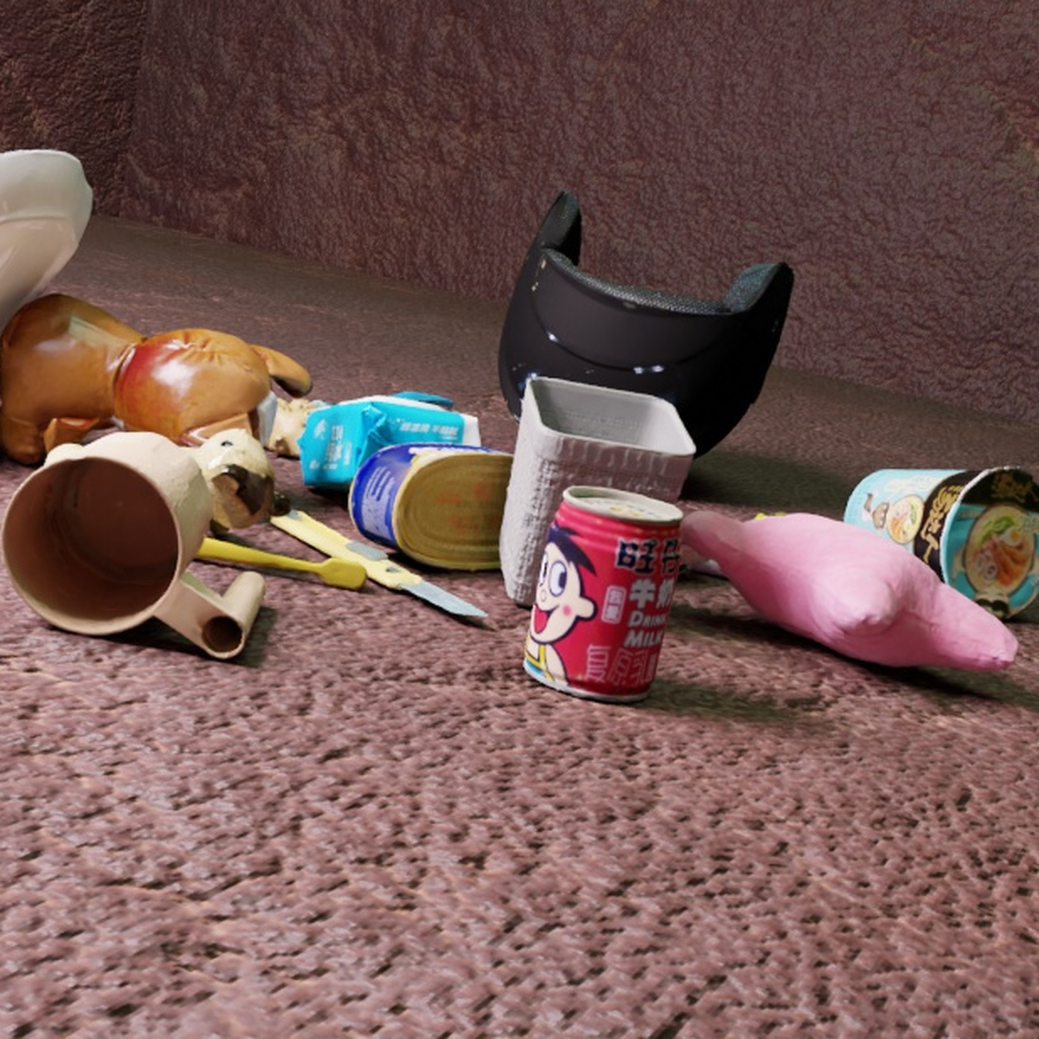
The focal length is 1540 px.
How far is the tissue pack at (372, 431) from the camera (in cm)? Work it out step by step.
Opposite edges: (302, 476), (474, 417)
Actual size across the view ≈ 12.6 cm
Size in the image = √((474 − 302)² + (476 − 417)²) = 182 px
Depth = focal length × actual size / size in the image = 1540 × 12.6 / 182 = 106.6 cm
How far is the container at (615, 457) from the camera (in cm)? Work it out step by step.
Opposite edges: (530, 377), (530, 604)
Actual size across the view ≈ 13.3 cm
Size in the image = 604 − 377 = 227 px
Depth = focal length × actual size / size in the image = 1540 × 13.3 / 227 = 90.2 cm
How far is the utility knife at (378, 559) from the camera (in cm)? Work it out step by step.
Opposite edges: (283, 514), (477, 622)
Actual size across the view ≈ 13.0 cm
Size in the image = √((477 − 283)² + (622 − 514)²) = 222 px
Depth = focal length × actual size / size in the image = 1540 × 13.0 / 222 = 90.2 cm
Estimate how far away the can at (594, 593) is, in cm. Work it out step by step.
Opposite edges: (625, 490), (581, 698)
Actual size across the view ≈ 10.5 cm
Size in the image = √((625 − 581)² + (698 − 490)²) = 213 px
Depth = focal length × actual size / size in the image = 1540 × 10.5 / 213 = 75.9 cm
